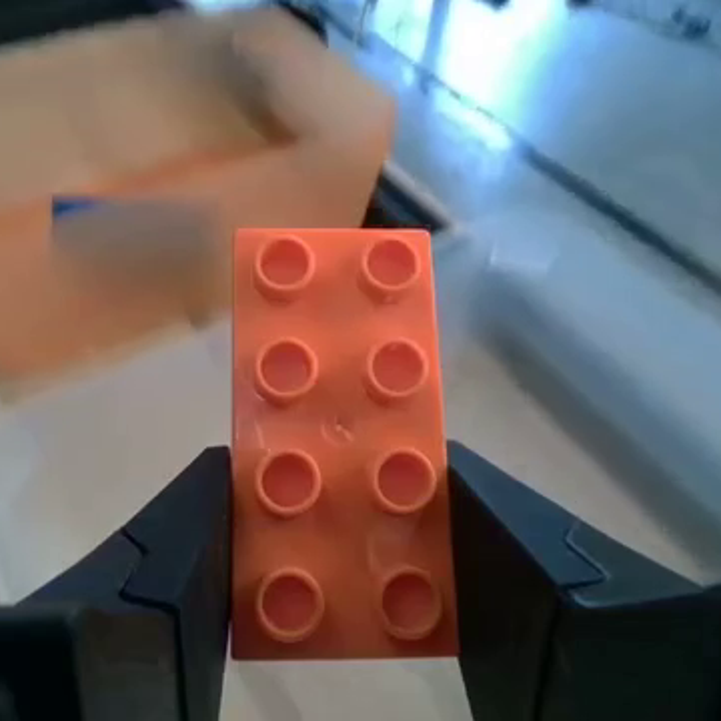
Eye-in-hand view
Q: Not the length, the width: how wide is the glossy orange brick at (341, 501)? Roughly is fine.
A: 3 cm.
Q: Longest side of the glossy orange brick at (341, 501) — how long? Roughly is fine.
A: 6 cm.
